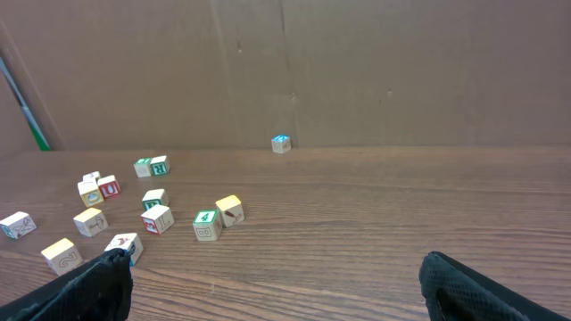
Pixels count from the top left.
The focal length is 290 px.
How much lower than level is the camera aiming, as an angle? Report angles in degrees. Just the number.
25

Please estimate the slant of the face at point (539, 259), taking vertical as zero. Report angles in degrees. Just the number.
90

